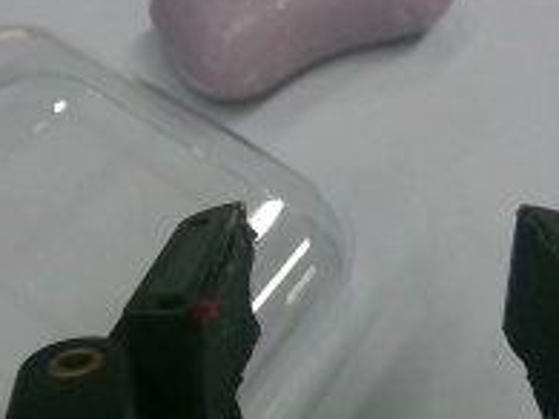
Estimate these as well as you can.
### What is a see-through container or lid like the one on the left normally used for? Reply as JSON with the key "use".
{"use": "holding or covering things, such as food"}

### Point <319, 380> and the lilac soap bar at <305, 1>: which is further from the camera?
The lilac soap bar at <305, 1>

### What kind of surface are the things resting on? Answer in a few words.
A plain, pale grey-white surface

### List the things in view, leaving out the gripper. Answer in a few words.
Pinkish-purple soap-like bar, clear container or lid

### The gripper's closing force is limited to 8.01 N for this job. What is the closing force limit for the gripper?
The gripper's closing force is limited to 8.01 N.

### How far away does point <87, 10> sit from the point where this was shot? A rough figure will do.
23 centimetres

